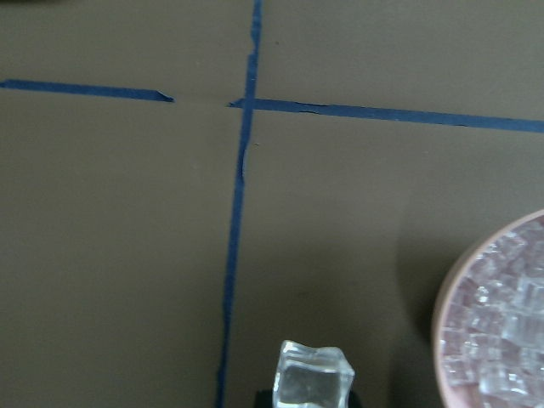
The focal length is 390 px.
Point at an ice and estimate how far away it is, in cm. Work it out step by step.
Position in the image: (327, 386)
Opposite edges: (276, 373), (350, 384)
Size in pixels = sqrt((350 - 276)^2 + (384 - 373)^2) = 75 px
Physical size: about 2.9 cm
Distance = focal length * physical size / size in pixels = 390 * 2.9 / 75 = 15.1 cm
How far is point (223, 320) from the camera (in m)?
0.377
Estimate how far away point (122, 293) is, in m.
0.391
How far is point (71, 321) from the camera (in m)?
0.399
